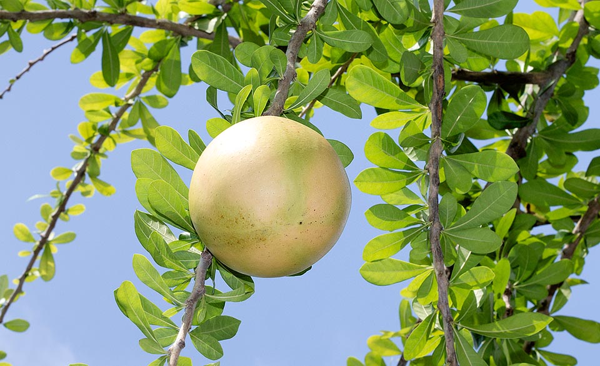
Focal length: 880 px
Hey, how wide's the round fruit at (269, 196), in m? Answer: 0.190 m
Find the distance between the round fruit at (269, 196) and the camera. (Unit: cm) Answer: 101.8 cm
